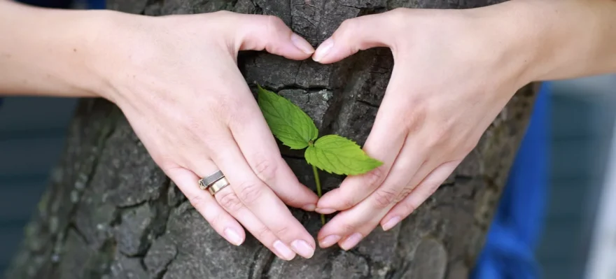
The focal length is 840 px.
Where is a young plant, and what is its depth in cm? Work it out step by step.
Location: (307, 138)
Edge pixels: (258, 99), (360, 173)
Apparent span = √((360 − 258)² + (173 − 99)²) = 126 px
Actual span ≈ 7.5 cm
Depth = focal length × actual span / apparent span = 840 × 7.5 / 126 = 50.0 cm
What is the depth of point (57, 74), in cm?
52.5
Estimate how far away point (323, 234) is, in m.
0.514
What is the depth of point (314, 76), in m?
0.518
